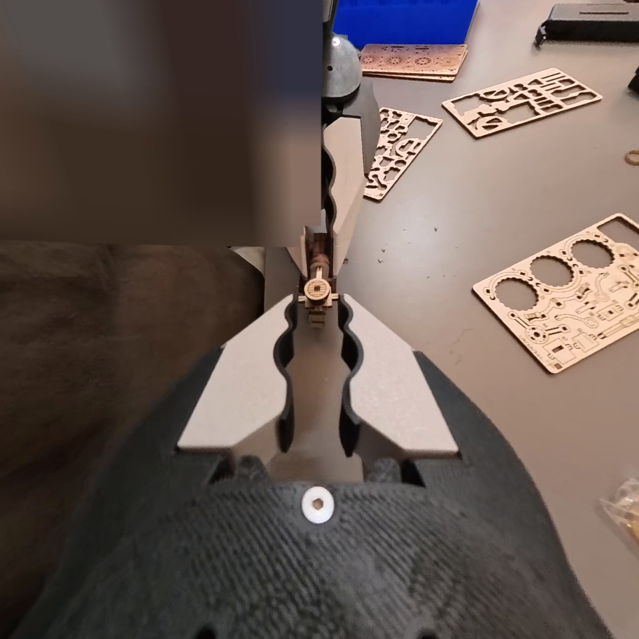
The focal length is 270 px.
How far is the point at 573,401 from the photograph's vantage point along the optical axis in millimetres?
193

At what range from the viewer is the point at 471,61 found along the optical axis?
1.353ft

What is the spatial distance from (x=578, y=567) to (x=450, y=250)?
0.24 metres

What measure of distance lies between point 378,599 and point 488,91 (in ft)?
1.74

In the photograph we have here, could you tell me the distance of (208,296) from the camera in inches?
10.13

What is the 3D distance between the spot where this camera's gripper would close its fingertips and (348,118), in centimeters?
11.6

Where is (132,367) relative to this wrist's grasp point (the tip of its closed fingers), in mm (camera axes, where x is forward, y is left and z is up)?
(34, 130, -48)

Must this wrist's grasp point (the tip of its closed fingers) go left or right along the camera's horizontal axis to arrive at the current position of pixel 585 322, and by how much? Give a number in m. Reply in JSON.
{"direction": "right", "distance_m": 0.213}

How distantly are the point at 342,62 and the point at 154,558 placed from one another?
9.56 inches

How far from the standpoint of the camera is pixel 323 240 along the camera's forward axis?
171 millimetres

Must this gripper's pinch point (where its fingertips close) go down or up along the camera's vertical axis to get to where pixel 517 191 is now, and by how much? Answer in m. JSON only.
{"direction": "up", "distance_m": 0.122}

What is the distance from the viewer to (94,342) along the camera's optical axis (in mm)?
170

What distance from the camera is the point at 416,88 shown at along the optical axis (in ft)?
1.31

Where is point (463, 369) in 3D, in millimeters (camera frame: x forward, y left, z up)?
(213, -114, -40)

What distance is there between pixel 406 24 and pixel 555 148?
32.8 cm

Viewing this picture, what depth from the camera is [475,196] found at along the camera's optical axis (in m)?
0.29

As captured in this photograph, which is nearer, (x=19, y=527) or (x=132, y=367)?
(x=19, y=527)

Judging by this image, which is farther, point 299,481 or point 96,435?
point 299,481

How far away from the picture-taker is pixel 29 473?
0.408 feet

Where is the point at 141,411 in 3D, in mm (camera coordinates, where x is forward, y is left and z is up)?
(180, 120, -62)

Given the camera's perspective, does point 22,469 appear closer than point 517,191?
Yes

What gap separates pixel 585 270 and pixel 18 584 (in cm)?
41.2

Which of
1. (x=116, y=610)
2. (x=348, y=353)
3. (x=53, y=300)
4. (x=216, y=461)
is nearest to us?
(x=116, y=610)

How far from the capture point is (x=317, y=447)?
20.1 centimetres

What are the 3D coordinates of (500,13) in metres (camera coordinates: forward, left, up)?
(0.469, -0.317, 0.535)

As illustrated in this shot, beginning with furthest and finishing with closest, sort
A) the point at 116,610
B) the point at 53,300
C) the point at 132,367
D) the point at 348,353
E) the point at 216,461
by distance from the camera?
the point at 132,367 → the point at 53,300 → the point at 348,353 → the point at 216,461 → the point at 116,610

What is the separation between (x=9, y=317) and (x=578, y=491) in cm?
33.7
